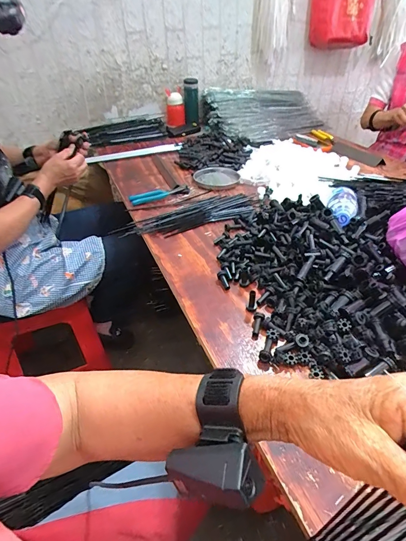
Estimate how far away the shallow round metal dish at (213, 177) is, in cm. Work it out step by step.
Edges: (192, 178), (240, 178)
Real span across the view ≈ 14.2 cm
Apparent span = 240 - 192 = 48 px
Focal length ≈ 330 px
Depth = focal length × real span / apparent span = 330 × 14.2 / 48 = 97.6 cm
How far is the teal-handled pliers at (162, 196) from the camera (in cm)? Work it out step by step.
Edges: (130, 201), (188, 188)
Real span across the view ≈ 16.2 cm
Apparent span = √((188 - 130)² + (201 - 188)²) = 59 px
Depth = focal length × real span / apparent span = 330 × 16.2 / 59 = 90.6 cm
